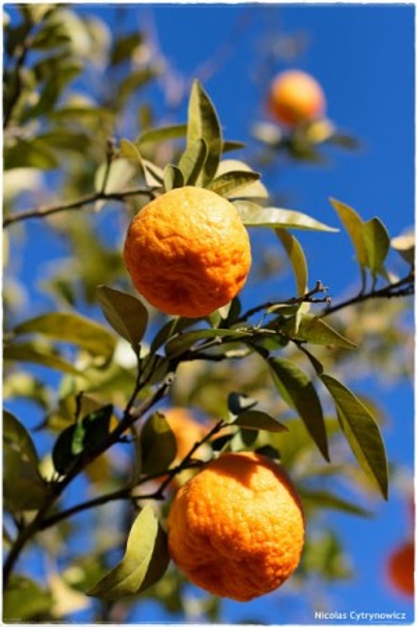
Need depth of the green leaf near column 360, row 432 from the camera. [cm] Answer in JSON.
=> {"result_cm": 65.2}
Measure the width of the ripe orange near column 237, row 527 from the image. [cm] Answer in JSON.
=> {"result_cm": 7.0}
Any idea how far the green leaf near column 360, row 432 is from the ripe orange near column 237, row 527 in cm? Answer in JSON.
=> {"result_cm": 7.6}
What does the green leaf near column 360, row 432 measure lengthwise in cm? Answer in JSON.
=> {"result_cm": 6.6}
